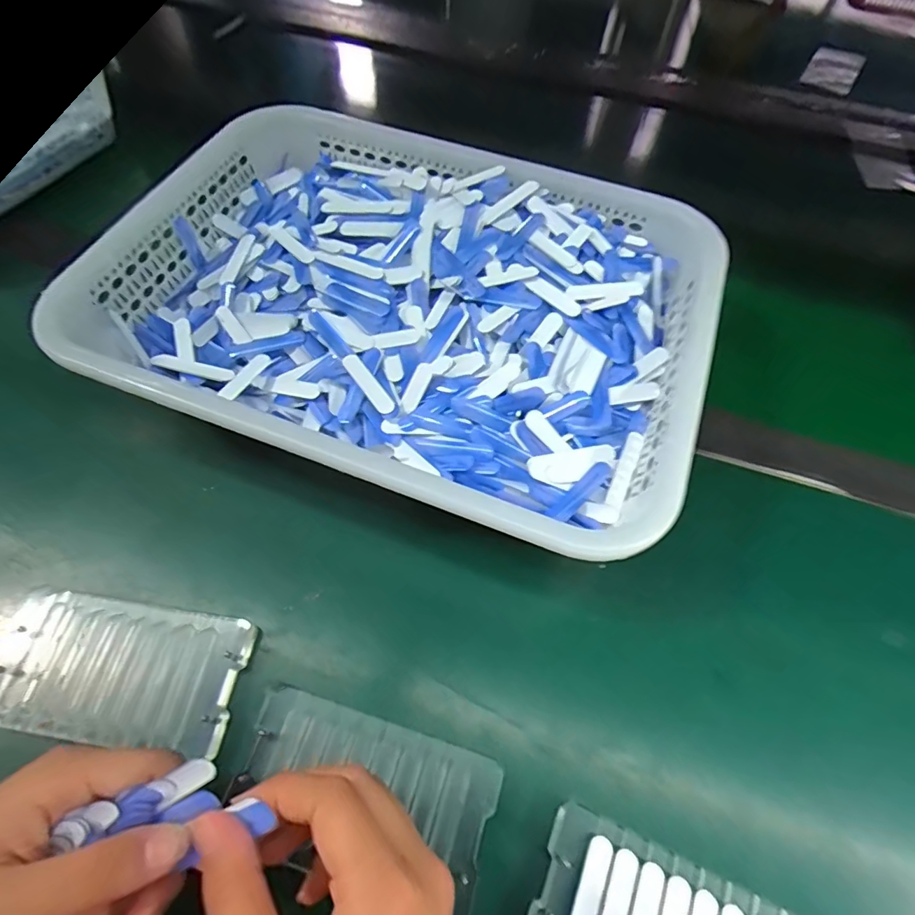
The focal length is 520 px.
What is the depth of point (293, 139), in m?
0.30
